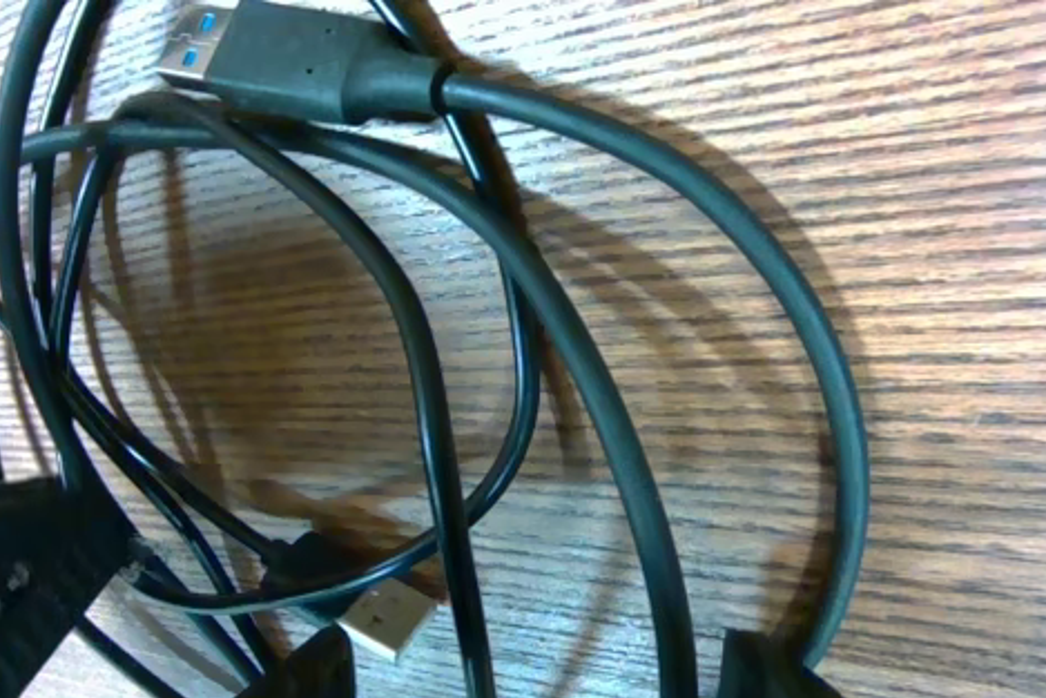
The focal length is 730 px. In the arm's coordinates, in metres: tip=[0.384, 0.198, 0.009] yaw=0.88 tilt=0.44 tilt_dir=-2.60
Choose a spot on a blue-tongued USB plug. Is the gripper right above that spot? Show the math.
Blue-tongued USB plug: at (266, 56)
Spot straight below the gripper: (599, 591)
Error right in the image: about -0.047 m
Error up in the image: about 0.077 m
Image right, in the arm's axes = (cos(yaw), sin(yaw)) = (cos(0.88), sin(0.88)) = (0.637, 0.771)
Image up, in the arm's axes = (-sin(yaw), cos(yaw)) = (-0.771, 0.637)
Move = error right * image right + error up * image up = -0.047 * (0.637, 0.771) + 0.077 * (-0.771, 0.637) = (-0.089, 0.013) m
New position = tip + move = (0.384, 0.198) + (-0.089, 0.013) = (0.295, 0.211) m
Distance to move = sqrt((-0.089)^2 + 0.013^2) = 0.090 m
Lined up (within 0.02 m)? 0.090 >= 0.02, so no
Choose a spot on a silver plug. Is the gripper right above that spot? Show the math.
Silver plug: at (389, 614)
Spot straight below the gripper: (599, 591)
Error right in the image: about -0.035 m
Error up in the image: about -0.011 m
Image right, in the arm's axes = (cos(yaw), sin(yaw)) = (cos(0.88), sin(0.88)) = (0.637, 0.771)
Image up, in the arm's axes = (-sin(yaw), cos(yaw)) = (-0.771, 0.637)
Move = error right * image right + error up * image up = -0.035 * (0.637, 0.771) + (-0.011) * (-0.771, 0.637) = (-0.014, -0.034) m
New position = tip + move = (0.384, 0.198) + (-0.014, -0.034) = (0.370, 0.164) m
Distance to move = sqrt((-0.014)^2 + (-0.034)^2) = 0.037 m
Lined up (within 0.02 m)? 0.037 >= 0.02, so no
